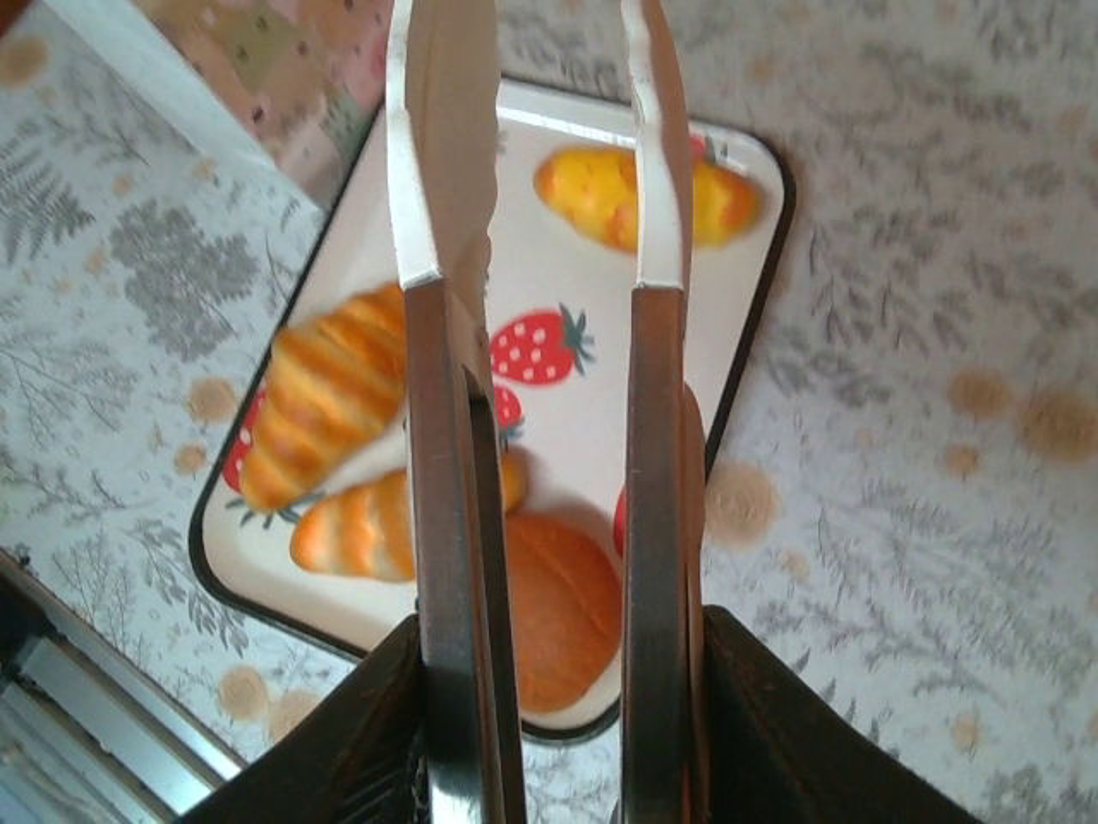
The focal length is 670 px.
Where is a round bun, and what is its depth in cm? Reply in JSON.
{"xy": [567, 601], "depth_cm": 30.8}
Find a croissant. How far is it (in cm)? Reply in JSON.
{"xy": [325, 402], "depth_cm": 35.2}
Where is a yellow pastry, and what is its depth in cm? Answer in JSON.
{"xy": [719, 198], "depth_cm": 35.8}
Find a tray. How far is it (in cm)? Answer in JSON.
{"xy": [567, 273], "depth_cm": 39.6}
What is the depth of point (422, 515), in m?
0.08
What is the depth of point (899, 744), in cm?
32.0
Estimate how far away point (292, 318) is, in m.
0.40
